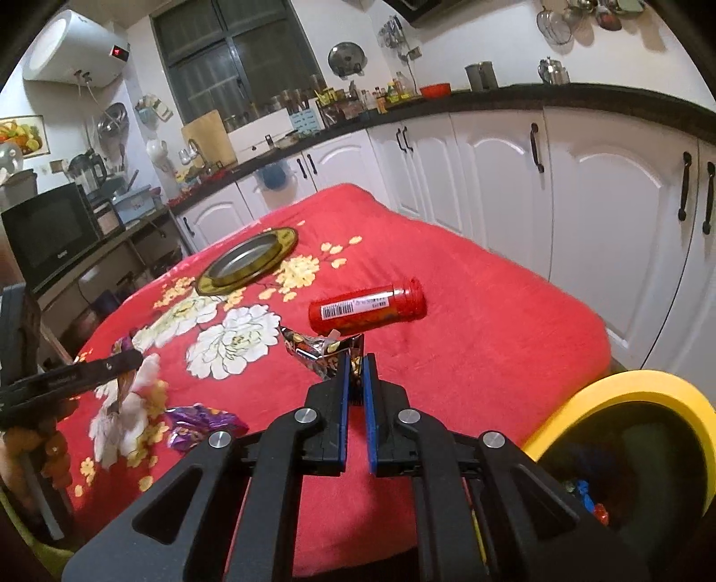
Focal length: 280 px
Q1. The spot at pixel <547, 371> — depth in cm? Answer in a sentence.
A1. The camera is 14.1 cm from the spot at pixel <547, 371>.

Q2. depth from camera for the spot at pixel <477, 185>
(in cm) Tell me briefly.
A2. 82.1 cm.

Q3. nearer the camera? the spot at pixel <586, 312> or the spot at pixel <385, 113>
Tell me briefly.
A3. Going with the spot at pixel <586, 312>.

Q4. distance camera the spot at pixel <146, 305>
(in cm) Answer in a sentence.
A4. It's about 46.2 cm away.

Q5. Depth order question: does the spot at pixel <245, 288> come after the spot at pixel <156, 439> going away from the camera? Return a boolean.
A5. true

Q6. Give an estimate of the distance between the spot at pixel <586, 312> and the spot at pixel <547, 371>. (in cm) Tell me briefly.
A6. About 8.2 cm, straight-line.

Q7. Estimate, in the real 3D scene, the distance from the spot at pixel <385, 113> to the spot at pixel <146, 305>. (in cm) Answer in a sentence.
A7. My estimate is 126.9 cm.

